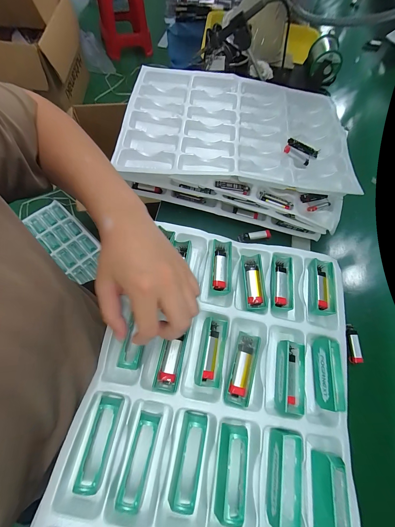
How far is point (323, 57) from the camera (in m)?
0.52
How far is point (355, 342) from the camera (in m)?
0.41
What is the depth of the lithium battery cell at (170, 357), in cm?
27.0
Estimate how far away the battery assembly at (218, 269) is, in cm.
32.5
